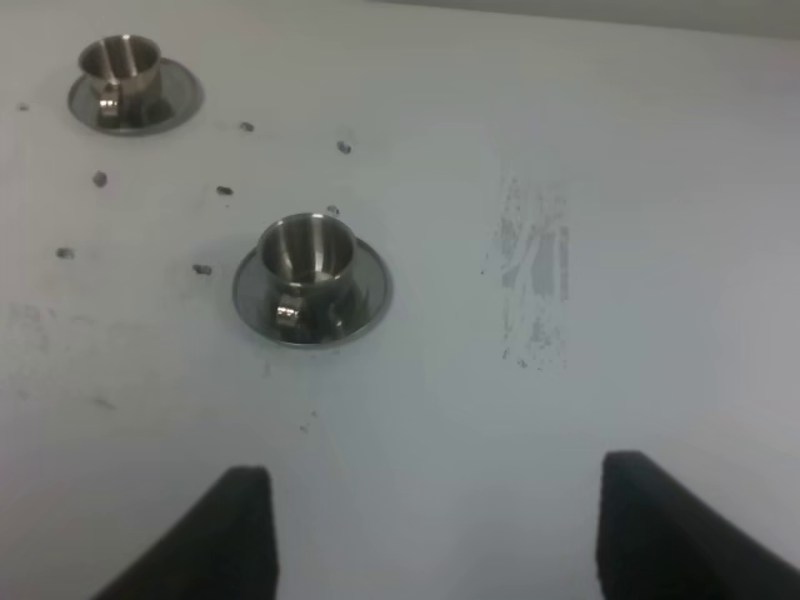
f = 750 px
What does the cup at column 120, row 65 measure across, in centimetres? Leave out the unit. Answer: 4.9
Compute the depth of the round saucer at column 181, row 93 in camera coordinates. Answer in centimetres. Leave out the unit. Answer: 58.8
